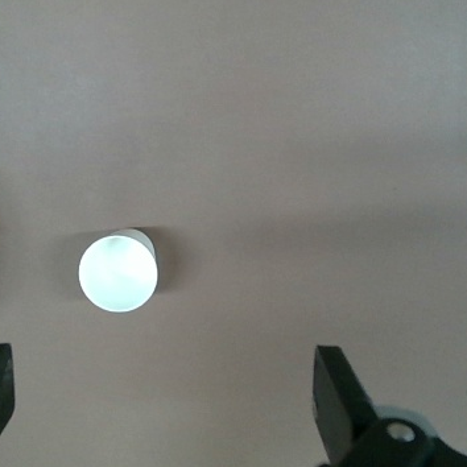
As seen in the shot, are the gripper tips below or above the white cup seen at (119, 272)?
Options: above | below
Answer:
below
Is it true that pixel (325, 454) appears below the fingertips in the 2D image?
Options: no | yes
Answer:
yes
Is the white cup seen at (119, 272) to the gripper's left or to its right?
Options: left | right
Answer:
left
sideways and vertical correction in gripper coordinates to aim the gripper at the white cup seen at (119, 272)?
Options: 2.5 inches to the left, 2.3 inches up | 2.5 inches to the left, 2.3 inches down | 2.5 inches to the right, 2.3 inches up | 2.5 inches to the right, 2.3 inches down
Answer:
2.5 inches to the left, 2.3 inches down
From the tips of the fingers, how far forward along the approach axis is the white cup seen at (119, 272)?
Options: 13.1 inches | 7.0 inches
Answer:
13.1 inches
